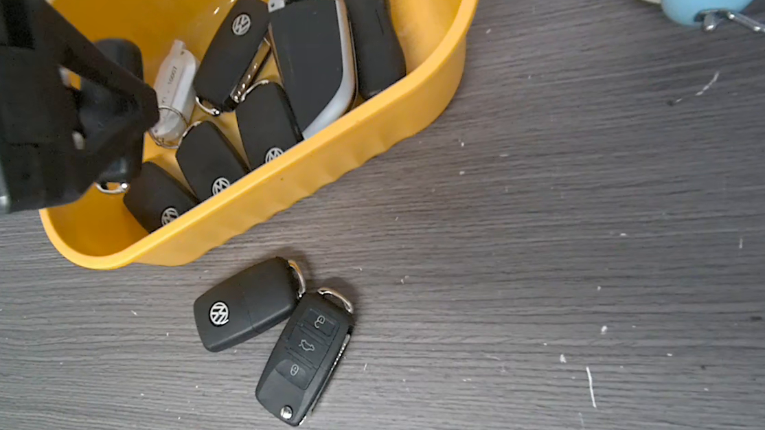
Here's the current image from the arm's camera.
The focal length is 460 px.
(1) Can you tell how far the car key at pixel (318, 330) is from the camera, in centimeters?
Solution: The car key at pixel (318, 330) sits about 24.1 centimeters away.
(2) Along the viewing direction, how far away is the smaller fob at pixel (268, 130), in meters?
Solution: Somewhere near 0.259 meters.
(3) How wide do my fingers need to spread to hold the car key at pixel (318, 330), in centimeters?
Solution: Maybe 3.4 centimeters.
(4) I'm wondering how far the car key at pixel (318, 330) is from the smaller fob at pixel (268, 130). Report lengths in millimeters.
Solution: Best guess: 108 millimeters.
